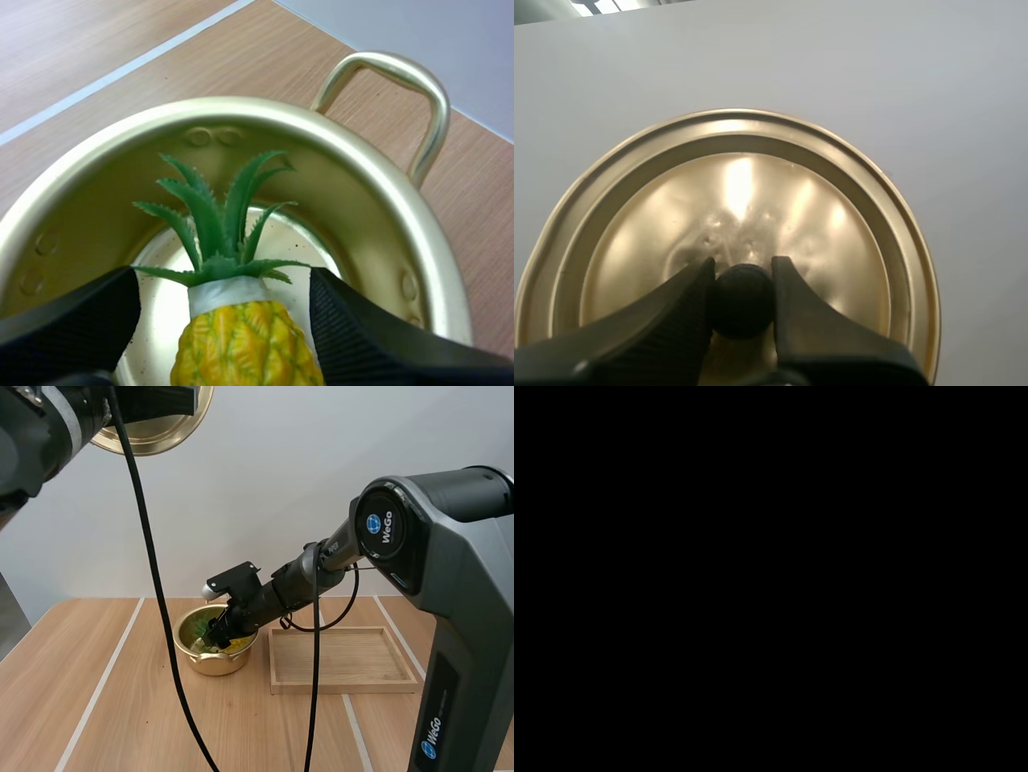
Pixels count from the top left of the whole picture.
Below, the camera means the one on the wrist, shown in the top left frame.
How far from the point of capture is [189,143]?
145 millimetres

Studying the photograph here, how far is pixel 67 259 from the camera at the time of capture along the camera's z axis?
13.7cm

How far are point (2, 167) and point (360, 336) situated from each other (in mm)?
263

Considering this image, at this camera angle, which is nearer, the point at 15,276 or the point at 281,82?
the point at 15,276

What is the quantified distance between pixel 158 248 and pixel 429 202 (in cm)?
16.3

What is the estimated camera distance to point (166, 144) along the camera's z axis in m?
0.14

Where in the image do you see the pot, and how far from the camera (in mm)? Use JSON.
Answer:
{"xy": [354, 194], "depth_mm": 128}

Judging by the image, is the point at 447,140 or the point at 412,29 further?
the point at 412,29

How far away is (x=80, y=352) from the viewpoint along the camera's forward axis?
8.0cm

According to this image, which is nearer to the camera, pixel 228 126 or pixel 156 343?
pixel 228 126

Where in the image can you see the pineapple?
(246, 346)

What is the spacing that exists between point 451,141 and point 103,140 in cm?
20.8

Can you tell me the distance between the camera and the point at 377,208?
0.12m

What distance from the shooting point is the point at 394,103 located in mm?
224

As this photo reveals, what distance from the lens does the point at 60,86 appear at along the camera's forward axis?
258mm

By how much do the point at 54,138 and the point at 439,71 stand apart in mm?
296

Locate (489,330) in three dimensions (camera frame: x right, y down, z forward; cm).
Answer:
(11.3, 6.6, 15.2)

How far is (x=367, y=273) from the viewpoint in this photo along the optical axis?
142mm

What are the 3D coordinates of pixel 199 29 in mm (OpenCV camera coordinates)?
(-55, -152, 282)
